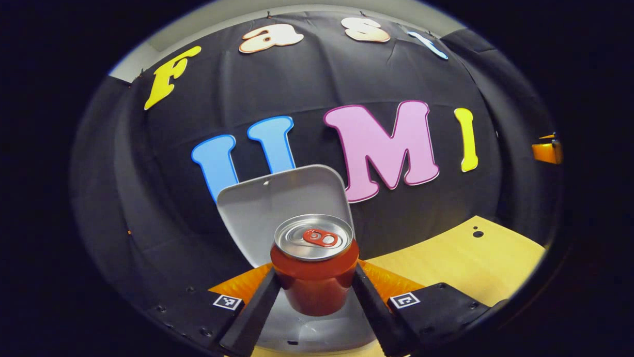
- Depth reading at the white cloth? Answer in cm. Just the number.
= white cloth not visible
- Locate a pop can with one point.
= column 315, row 269
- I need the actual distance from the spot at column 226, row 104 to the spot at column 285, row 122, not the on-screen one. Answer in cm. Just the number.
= 20.0
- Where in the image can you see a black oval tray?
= not in view
